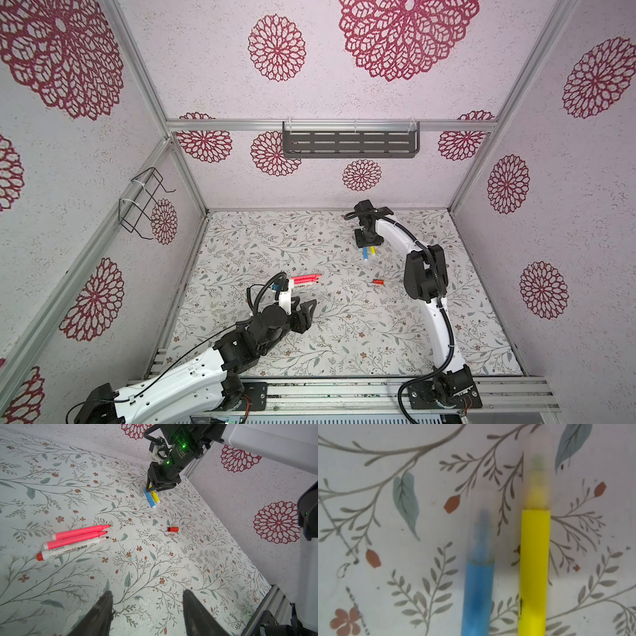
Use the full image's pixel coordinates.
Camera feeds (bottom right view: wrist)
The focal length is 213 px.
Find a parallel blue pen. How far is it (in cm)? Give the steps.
Location: (476, 608)
Edges: (462, 617), (490, 619)
Size in the image = sqrt((490 - 462)^2 + (619 - 617)^2) = 28 px
True size ≈ 1.5 cm
Distance from the camera = focal length * true size / size in the image = 213 * 1.5 / 28 = 11.4 cm
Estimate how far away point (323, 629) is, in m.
0.12
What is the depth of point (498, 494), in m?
0.12
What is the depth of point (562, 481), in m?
0.12
